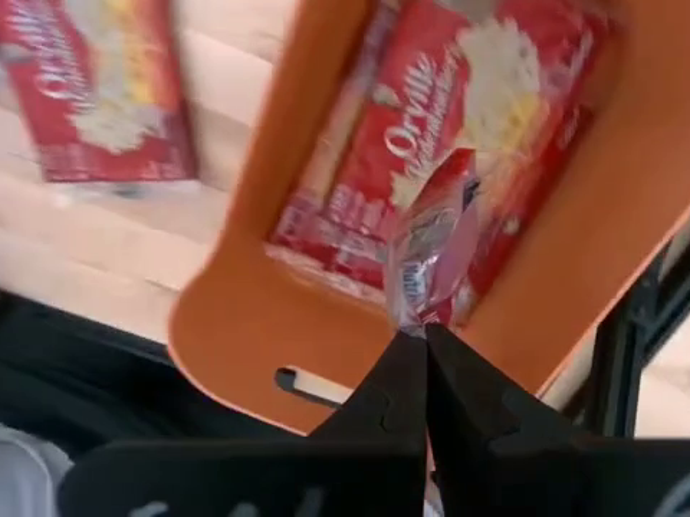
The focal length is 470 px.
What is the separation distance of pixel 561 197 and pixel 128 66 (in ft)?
0.93

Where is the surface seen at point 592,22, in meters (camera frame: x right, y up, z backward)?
(0.140, 0.134, -0.249)

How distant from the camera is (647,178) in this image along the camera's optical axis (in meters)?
0.21

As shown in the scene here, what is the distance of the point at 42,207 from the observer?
35.6 centimetres

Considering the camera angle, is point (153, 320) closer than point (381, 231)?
No

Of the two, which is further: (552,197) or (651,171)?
(552,197)

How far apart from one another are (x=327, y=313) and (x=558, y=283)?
6.33 inches

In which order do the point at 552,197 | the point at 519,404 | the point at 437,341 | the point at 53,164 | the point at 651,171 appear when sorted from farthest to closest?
the point at 53,164 > the point at 552,197 > the point at 651,171 > the point at 437,341 > the point at 519,404

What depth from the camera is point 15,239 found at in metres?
0.37

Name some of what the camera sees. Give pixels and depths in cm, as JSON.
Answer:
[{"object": "basket", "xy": [646, 188], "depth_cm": 20.7}]

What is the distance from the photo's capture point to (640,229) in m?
0.20

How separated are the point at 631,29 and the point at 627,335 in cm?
18.8

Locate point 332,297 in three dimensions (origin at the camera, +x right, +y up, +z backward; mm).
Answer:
(-8, -30, -347)

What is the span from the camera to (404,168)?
29.4 cm

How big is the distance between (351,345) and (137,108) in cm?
20.9

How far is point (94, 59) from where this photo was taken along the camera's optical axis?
0.992 feet

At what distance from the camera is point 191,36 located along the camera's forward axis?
0.950 feet

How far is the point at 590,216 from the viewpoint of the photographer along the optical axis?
24.2 cm
